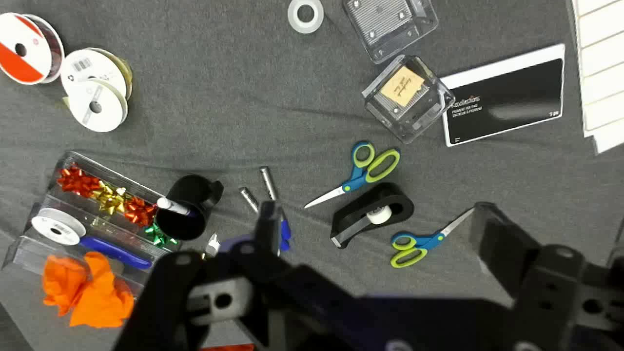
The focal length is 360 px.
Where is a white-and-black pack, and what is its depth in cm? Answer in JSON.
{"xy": [507, 94], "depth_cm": 60.4}
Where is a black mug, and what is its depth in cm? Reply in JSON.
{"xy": [183, 222], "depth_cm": 63.3}
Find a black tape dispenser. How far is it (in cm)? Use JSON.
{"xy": [373, 214], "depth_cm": 65.8}
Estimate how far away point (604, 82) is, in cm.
60.7
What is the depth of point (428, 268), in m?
0.803
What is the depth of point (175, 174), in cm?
66.6
